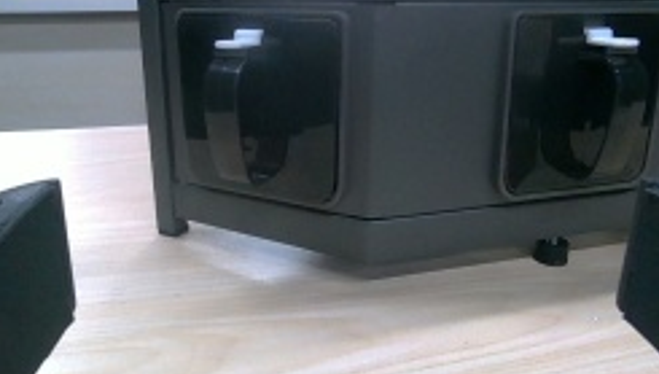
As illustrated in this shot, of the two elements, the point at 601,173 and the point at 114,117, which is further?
the point at 114,117

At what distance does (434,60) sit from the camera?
7.68 inches

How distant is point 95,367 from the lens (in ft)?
0.529

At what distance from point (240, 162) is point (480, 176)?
8.8 cm

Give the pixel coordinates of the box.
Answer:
[458, 95]

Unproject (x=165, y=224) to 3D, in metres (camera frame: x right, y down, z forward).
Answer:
(-0.071, 0.016, 0.250)

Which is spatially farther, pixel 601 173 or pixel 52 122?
pixel 52 122

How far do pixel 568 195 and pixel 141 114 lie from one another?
1489mm

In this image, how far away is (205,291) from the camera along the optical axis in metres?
0.206

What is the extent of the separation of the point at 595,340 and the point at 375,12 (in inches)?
4.76

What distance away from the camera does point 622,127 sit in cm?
20.7

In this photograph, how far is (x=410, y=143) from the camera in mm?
201

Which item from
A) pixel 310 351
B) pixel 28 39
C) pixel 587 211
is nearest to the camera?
pixel 310 351

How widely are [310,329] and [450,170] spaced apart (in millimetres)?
75

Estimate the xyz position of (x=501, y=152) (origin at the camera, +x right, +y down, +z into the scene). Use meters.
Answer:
(0.062, -0.013, 0.216)

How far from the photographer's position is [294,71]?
0.645 ft

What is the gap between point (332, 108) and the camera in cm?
19.5

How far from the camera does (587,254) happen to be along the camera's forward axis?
248 mm
